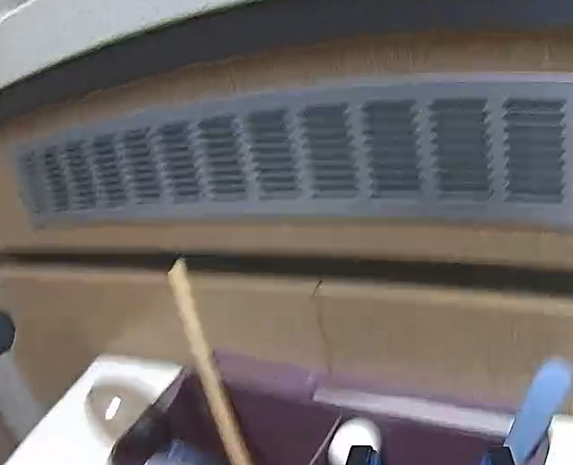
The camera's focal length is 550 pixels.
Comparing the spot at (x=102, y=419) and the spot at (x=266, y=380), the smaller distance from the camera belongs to the spot at (x=266, y=380).
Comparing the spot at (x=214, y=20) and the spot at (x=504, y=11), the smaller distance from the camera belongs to the spot at (x=504, y=11).
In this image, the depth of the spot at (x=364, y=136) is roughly 29.5 cm.
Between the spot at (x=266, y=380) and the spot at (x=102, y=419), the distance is 24.9 cm.
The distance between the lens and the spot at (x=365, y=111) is 28.8 cm.
